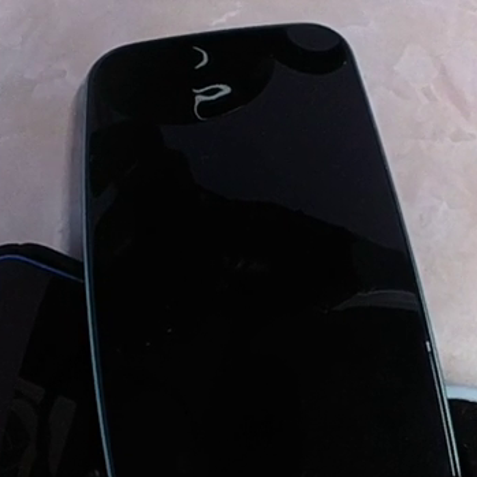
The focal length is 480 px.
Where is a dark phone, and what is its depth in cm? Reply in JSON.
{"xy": [278, 431], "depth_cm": 9.1}
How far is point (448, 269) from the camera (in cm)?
11.8
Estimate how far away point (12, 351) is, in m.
0.102
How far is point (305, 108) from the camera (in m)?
0.115
